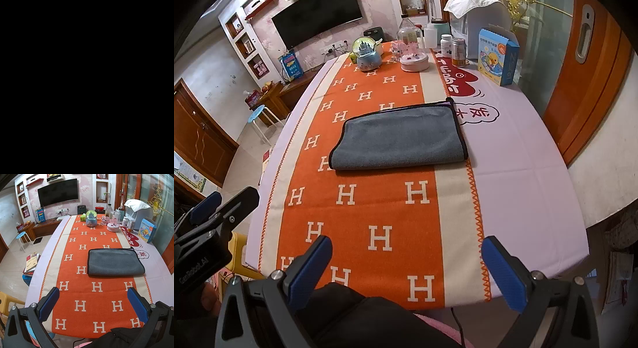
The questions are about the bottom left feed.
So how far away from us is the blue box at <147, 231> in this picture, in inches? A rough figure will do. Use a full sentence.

The estimated depth of the blue box at <147, 231> from the camera is 19 inches.

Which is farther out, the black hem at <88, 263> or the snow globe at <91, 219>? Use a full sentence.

From the camera's viewpoint, the farther of the black hem at <88, 263> and the snow globe at <91, 219> is the snow globe.

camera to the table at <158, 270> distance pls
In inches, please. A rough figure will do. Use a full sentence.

The camera is separated from the table at <158, 270> by 14 inches.

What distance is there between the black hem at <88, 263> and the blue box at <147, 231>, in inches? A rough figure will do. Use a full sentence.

Taking depth into account, the black hem at <88, 263> and the blue box at <147, 231> are 21 inches apart.

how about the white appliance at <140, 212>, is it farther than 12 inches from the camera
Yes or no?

yes

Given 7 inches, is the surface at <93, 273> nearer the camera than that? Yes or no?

no

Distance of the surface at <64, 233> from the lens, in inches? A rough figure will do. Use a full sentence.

In camera coordinates, the surface at <64, 233> has a depth of 26 inches.

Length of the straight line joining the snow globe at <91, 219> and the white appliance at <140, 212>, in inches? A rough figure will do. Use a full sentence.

Measured in 3D, the distance from the snow globe at <91, 219> to the white appliance at <140, 212> is 18 inches.

